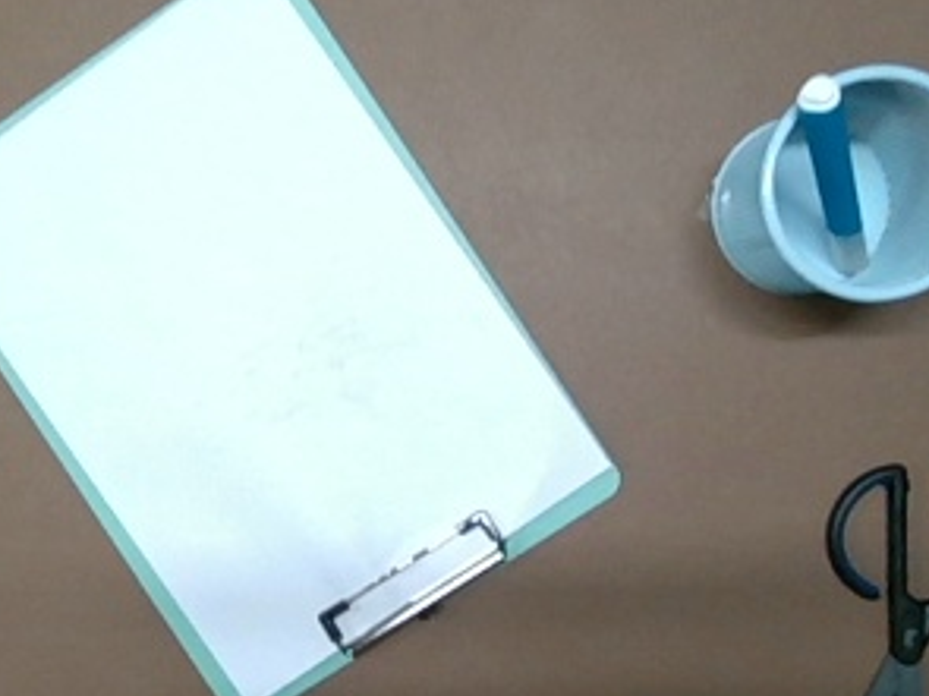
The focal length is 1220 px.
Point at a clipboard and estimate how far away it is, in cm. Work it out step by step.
Location: (209, 266)
Edges: (80, 71), (430, 605)
Size in pixels = sqrt((430 - 80)^2 + (605 - 71)^2) = 638 px
Actual size: about 30.5 cm
Distance = focal length * actual size / size in pixels = 1220 * 30.5 / 638 = 58.3 cm
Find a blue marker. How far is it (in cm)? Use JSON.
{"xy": [826, 124], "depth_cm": 45.6}
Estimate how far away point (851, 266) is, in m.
0.551
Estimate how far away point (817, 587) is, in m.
0.572
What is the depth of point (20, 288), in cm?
59.1
